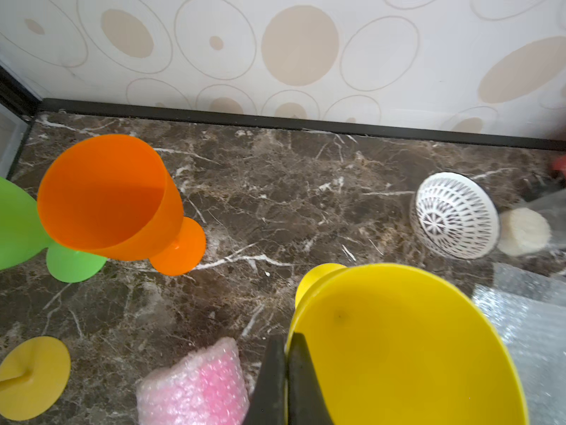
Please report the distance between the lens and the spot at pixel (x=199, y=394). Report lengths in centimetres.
19.9 cm
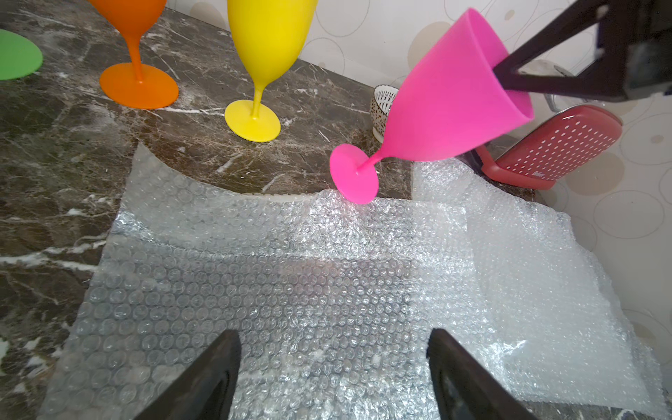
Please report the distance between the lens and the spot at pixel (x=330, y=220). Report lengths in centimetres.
27.8 cm
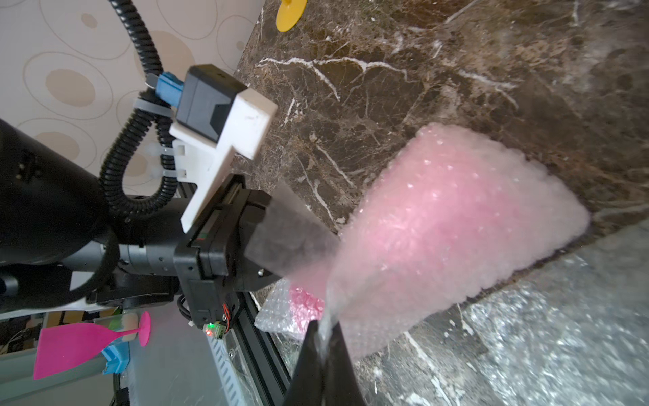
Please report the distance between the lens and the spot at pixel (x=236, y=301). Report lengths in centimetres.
34.4 cm
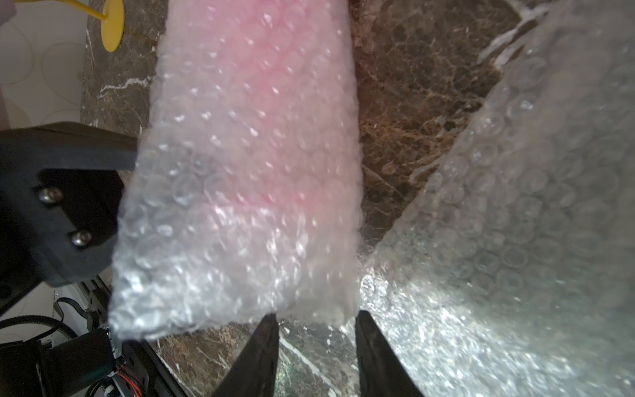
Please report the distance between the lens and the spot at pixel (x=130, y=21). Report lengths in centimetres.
29.8 cm
